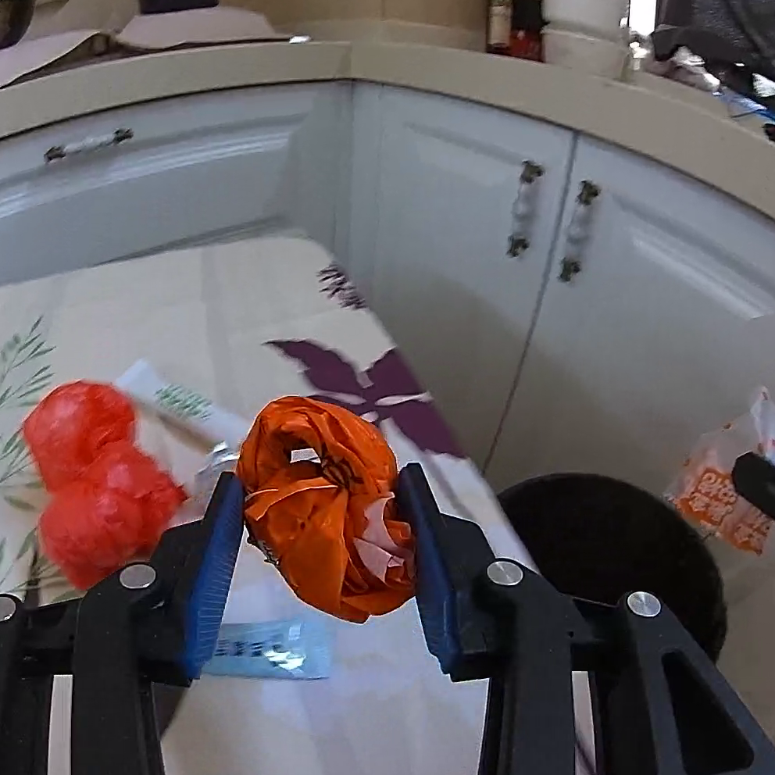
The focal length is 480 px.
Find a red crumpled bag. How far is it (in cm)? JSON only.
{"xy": [94, 474], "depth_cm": 16.6}
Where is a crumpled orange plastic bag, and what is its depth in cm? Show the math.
Position in the image: (325, 498)
Edges: (248, 527), (393, 493)
Apparent span = √((393 - 248)² + (527 - 493)²) = 149 px
Actual span ≈ 3.4 cm
Distance from the camera = focal length · actual span / apparent span = 480 · 3.4 / 149 = 11.0 cm
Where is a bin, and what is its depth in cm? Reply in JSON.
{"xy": [610, 529], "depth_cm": 41.8}
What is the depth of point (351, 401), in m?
0.259
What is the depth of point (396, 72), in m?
0.570
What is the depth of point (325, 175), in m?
0.754
